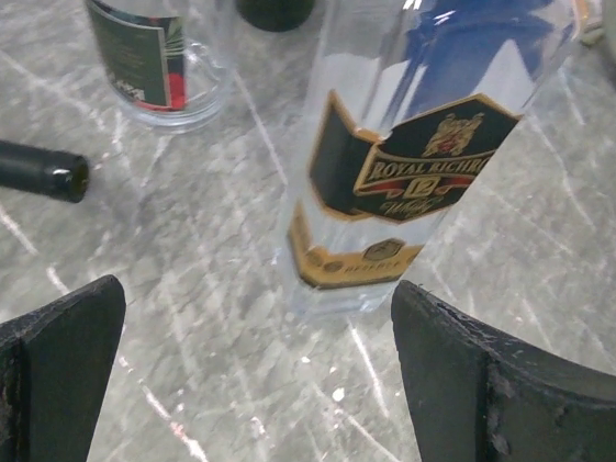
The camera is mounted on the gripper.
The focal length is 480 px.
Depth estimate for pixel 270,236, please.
0.33 m.

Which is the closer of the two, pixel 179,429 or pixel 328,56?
Pixel 328,56.

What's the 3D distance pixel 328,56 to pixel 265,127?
0.20 m.

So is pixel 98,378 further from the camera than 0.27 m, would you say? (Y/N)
N.

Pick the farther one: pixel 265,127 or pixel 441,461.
Pixel 265,127.

